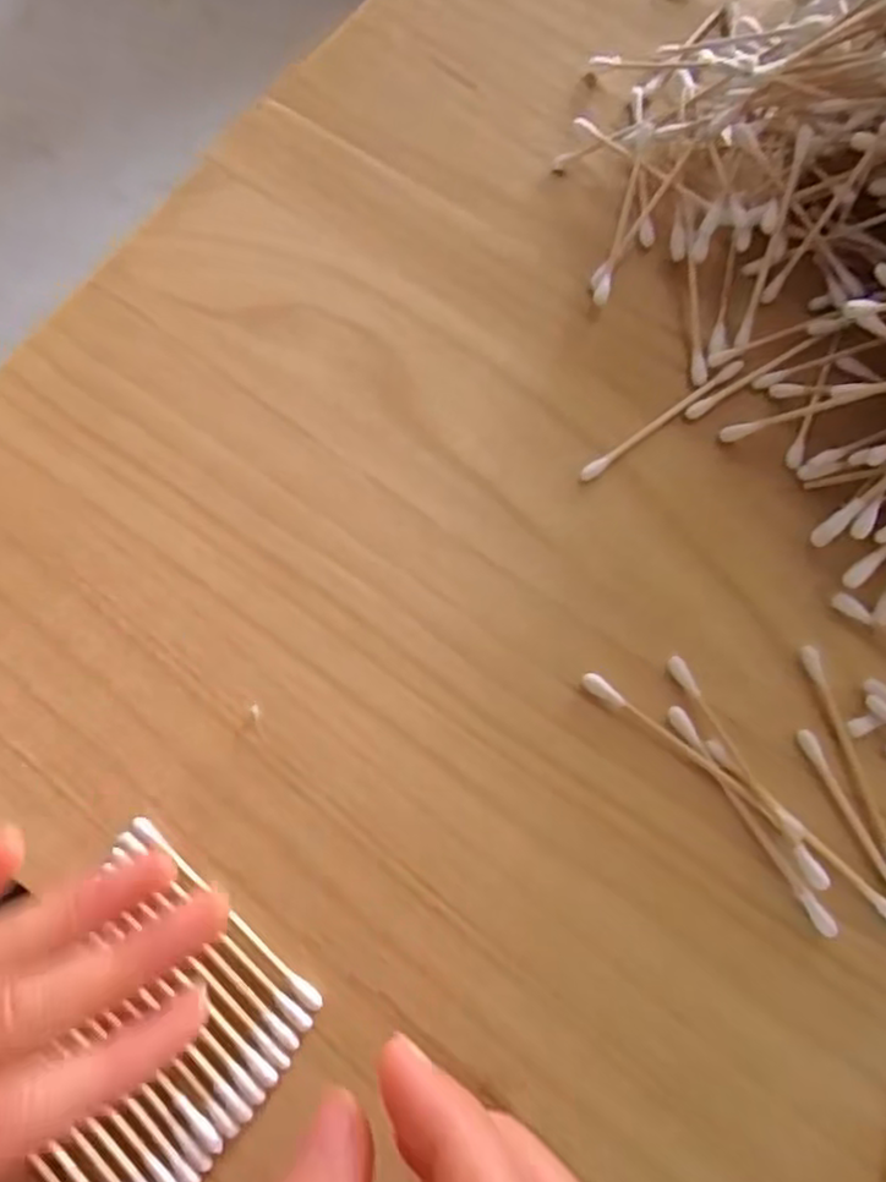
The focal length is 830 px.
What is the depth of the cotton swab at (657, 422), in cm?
27.0
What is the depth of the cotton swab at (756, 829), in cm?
23.3
